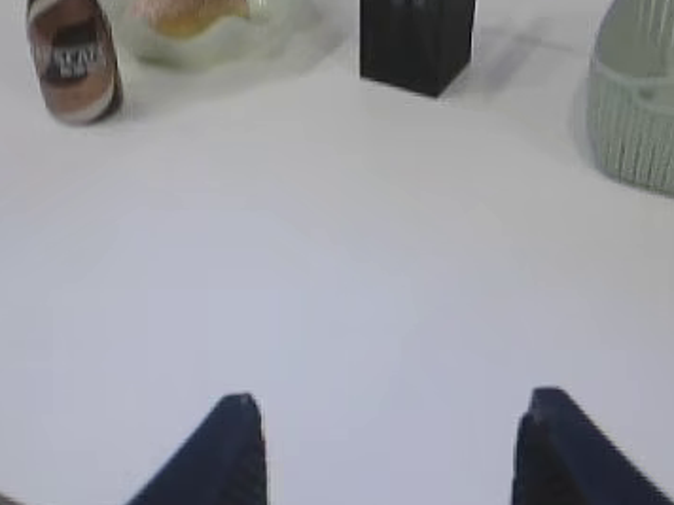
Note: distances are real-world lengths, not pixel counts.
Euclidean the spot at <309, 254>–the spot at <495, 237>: 12 cm
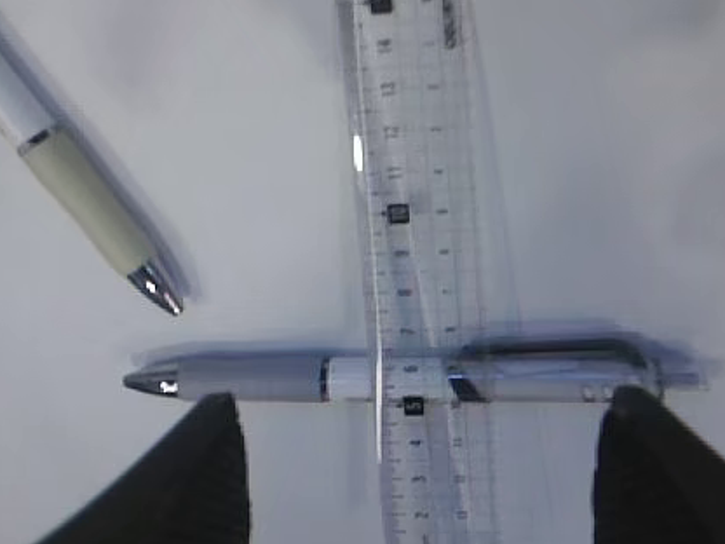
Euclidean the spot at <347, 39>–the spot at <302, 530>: 14 cm
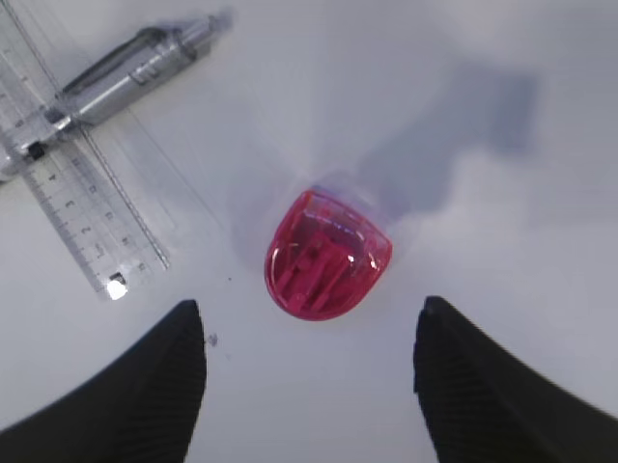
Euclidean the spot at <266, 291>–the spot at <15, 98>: 11 cm
